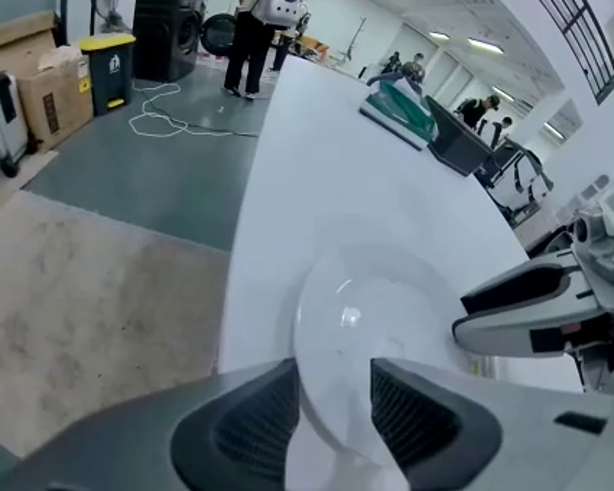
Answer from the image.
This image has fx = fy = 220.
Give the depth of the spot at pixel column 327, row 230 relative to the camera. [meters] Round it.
approx. 0.17 m
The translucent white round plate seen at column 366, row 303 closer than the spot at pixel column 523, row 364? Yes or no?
yes
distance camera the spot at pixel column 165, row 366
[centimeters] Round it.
approx. 61 cm
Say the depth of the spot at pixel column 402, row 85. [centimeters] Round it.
approx. 37 cm
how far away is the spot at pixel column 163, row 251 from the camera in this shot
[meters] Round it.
approx. 0.84 m
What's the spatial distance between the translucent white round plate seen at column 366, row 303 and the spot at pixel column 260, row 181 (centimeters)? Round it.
approx. 13 cm
